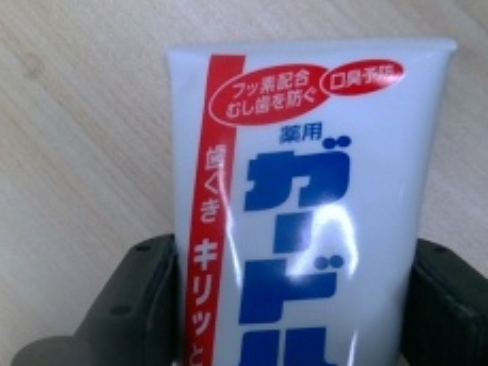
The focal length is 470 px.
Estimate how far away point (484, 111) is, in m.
0.106
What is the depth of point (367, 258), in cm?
7.6
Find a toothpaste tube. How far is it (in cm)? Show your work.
Position in the image: (305, 115)
Opposite edges: (182, 272), (410, 267)
Apparent span = √((410 − 182)² + (272 − 267)²) = 228 px
Actual span ≈ 3.9 cm
Depth = focal length × actual span / apparent span = 470 × 3.9 / 228 = 8.0 cm
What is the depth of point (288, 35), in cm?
10.8
